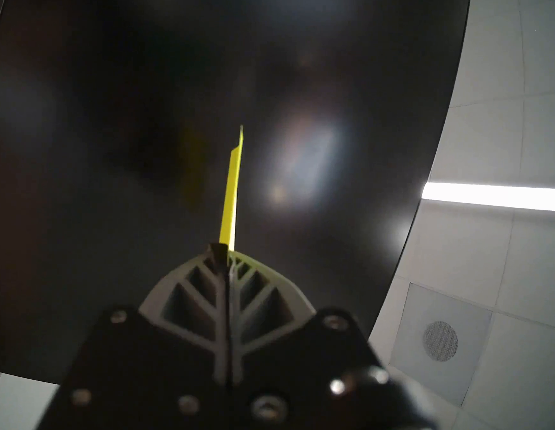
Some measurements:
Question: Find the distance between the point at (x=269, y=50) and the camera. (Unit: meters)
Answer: 0.20

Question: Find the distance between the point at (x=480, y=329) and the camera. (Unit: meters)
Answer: 1.67

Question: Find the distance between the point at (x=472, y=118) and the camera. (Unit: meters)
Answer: 1.94

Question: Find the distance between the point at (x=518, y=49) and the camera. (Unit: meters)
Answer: 1.70

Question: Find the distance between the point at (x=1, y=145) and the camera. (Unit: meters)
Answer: 0.15

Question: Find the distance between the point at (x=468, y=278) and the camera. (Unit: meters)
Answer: 1.78

